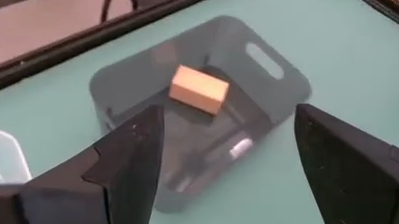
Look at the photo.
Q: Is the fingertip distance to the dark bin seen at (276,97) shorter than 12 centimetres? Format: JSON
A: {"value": false}
